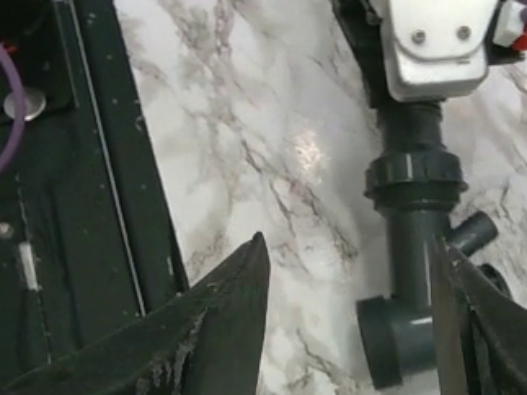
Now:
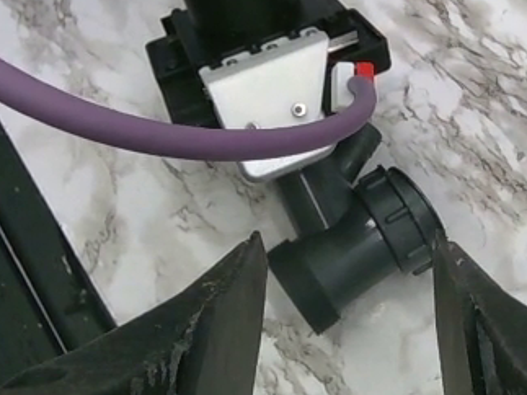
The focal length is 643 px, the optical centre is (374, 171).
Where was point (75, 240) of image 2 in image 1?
[185, 248]
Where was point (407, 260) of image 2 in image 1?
hidden
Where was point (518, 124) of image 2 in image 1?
out of view
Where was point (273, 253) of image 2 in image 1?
[361, 313]
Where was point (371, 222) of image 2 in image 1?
hidden
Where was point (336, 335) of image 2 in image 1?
out of view
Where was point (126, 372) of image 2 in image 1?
on the gripper
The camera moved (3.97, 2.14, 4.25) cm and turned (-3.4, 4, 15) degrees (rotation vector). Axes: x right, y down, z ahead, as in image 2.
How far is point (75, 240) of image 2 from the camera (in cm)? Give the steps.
Same point in image 1: (185, 248)
Lens distortion: small
Corrected for the turn = (185, 248) rotated by (3.4, -4, -15) degrees = (159, 264)
Disparity in x = 159 - 75 = 84 px
Pixels from centre = 159 - 374 = -215 px
Depth = (focal length · move right - pixels from centre · move ahead) / disparity = (643 · 3.97 - (-215) · 4.25) / 84 = (2552.71 - (-913.75)) / 84 = 3466.46 / 84 = 41.3 cm
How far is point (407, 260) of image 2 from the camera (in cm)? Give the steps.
Same point in image 1: hidden, so can't triangulate
Depth ≈ 34.9 cm
